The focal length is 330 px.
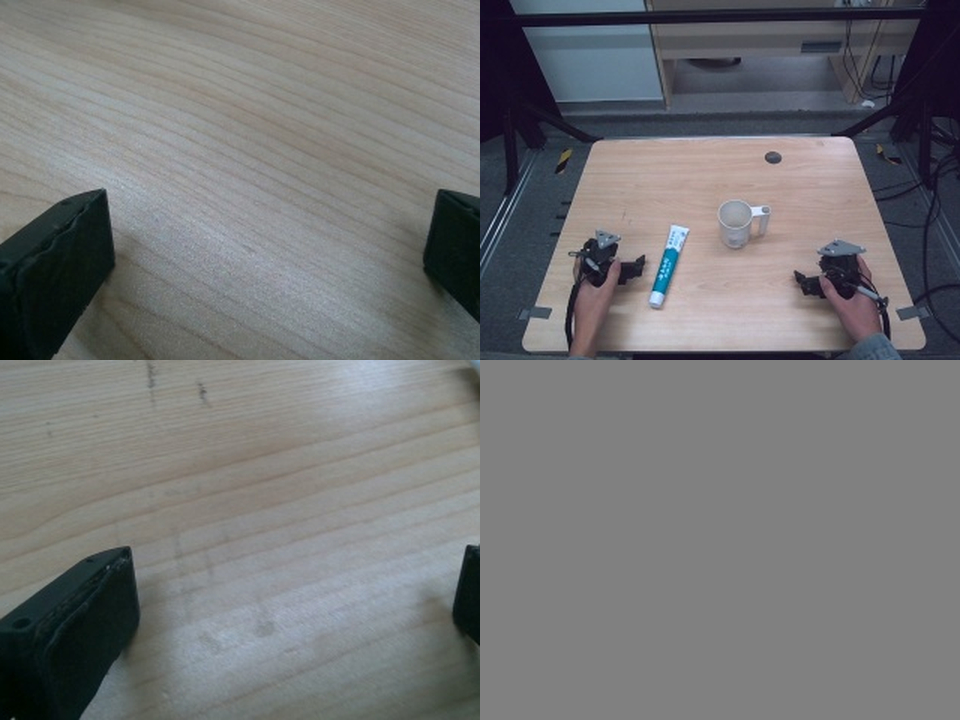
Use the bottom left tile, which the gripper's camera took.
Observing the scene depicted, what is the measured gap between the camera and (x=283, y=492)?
0.115 metres

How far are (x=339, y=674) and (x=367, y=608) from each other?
0.021m

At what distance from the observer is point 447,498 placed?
0.360ft

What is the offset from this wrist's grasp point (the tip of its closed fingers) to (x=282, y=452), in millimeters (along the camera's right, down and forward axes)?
(-1, -41, 11)

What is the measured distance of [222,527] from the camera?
11.1 cm

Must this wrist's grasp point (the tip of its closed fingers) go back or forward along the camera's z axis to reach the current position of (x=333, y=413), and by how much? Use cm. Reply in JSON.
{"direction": "forward", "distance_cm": 1.8}

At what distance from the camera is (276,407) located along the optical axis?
134mm

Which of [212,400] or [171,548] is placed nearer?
[171,548]

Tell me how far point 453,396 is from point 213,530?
4.58 inches

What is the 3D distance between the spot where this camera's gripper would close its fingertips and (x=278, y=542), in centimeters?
1.0

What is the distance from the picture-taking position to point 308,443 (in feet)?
0.409

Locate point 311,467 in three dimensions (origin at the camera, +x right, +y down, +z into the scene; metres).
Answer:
(0.026, -0.027, 0.119)

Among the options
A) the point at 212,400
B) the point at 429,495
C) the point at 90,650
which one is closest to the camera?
the point at 90,650

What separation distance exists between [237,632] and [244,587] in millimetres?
14

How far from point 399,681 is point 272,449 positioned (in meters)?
0.089

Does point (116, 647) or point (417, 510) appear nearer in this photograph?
point (116, 647)

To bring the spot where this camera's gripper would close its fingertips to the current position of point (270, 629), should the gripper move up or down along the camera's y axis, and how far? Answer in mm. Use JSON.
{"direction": "down", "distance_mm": 19}

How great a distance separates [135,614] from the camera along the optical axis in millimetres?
96

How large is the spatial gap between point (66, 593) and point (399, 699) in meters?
0.085

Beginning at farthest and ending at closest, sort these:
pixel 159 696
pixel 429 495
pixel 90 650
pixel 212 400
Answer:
pixel 212 400 > pixel 429 495 > pixel 159 696 > pixel 90 650

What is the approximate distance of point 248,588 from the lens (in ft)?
0.330

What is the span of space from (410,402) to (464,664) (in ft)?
0.337

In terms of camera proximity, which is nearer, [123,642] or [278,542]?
[123,642]

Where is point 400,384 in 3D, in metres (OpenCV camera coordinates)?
(0.070, -0.067, 0.136)

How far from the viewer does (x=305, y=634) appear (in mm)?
93

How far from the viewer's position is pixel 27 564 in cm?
11.0

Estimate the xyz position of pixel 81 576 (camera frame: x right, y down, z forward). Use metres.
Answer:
(-0.033, 0.008, 0.070)
